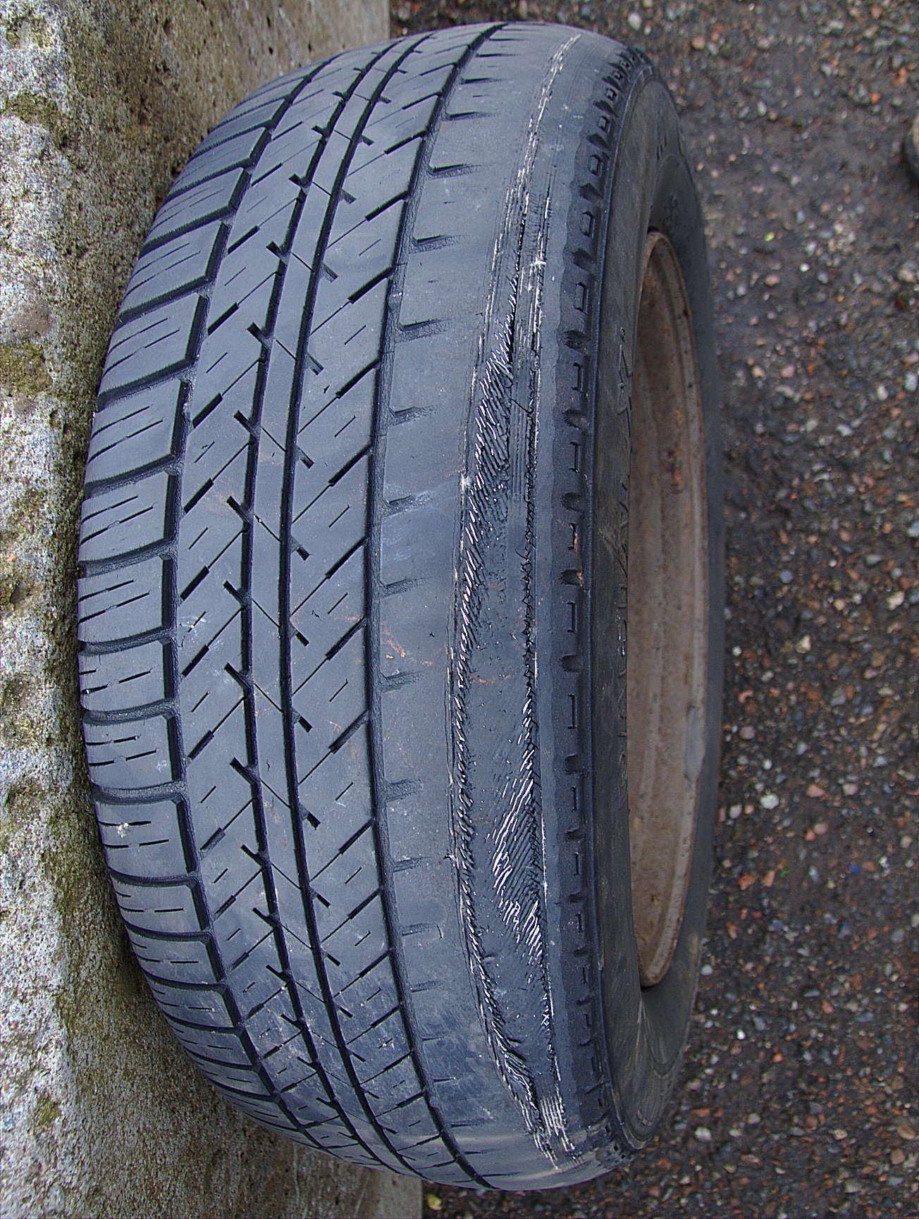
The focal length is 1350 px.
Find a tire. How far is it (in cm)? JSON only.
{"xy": [419, 604], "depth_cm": 66.9}
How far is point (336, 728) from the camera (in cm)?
67.7
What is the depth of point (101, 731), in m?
0.713
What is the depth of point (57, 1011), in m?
0.709
